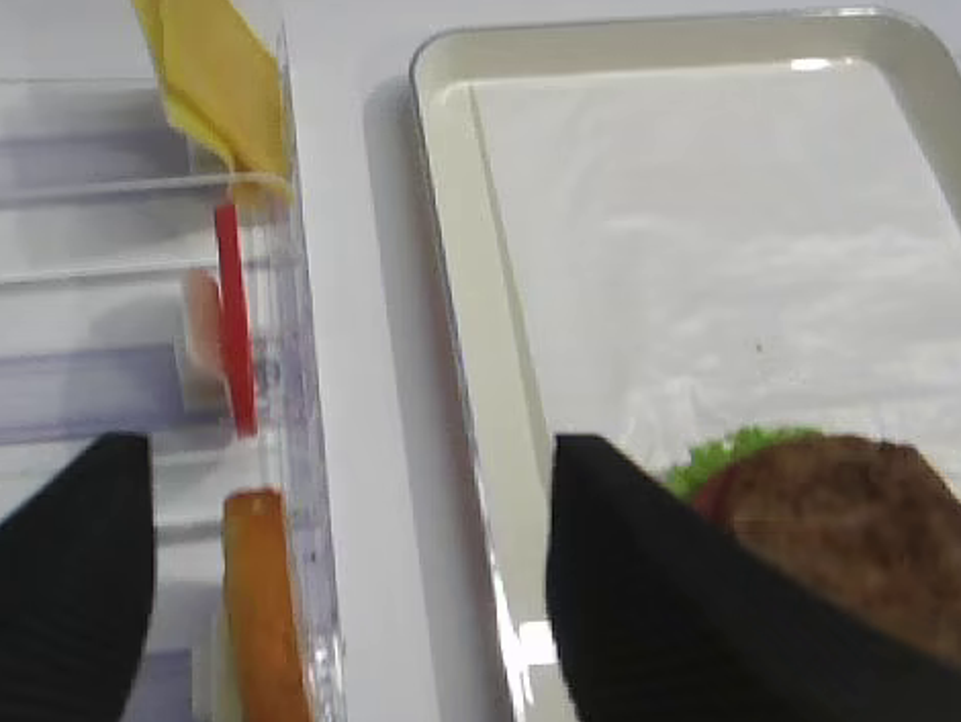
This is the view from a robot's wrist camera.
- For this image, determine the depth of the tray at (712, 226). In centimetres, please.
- 44.1 cm.
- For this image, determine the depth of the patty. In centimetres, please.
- 33.7 cm.
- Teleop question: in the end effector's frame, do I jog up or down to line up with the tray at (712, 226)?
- The gripper should go down.
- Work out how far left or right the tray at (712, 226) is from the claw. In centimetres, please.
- Should be 16.2 cm right.
